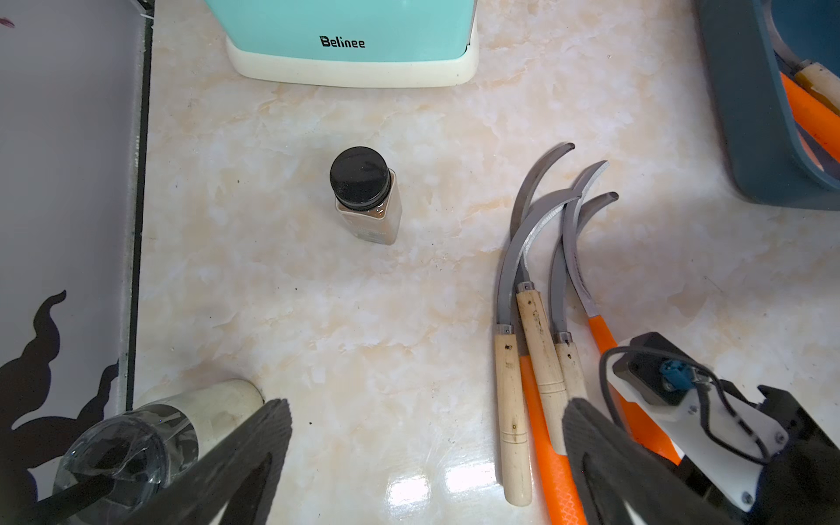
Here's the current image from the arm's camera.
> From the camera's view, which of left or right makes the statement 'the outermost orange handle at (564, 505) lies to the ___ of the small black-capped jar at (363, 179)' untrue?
left
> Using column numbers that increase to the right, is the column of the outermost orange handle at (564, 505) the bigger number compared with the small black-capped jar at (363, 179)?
yes
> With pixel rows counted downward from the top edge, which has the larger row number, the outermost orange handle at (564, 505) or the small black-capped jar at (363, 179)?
the outermost orange handle
